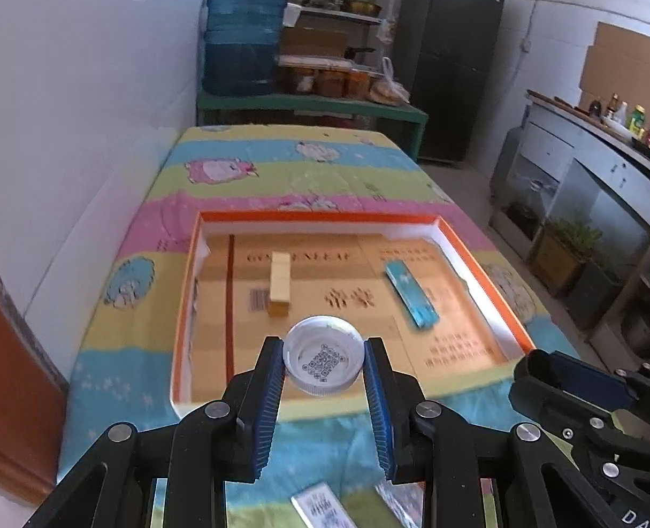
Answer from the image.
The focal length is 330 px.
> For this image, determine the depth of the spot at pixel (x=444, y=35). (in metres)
Estimated at 1.620 m.
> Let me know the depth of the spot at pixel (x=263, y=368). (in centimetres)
It's 10.1 cm away.
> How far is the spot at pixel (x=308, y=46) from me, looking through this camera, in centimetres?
It's roughly 99.6 cm from the lens.
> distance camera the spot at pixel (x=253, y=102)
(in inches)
Around 37.7 in.
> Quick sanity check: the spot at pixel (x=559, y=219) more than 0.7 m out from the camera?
yes
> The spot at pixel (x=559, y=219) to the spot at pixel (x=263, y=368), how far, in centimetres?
That's roughly 157.2 cm.
